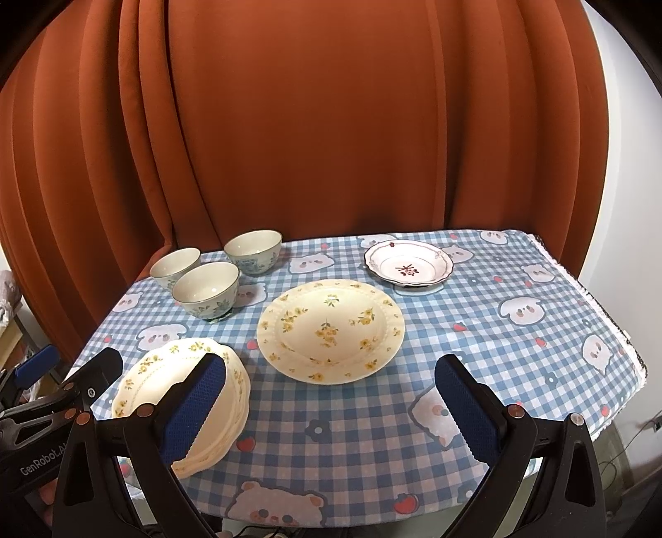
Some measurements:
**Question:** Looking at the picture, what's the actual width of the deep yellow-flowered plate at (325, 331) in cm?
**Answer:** 20.1 centimetres

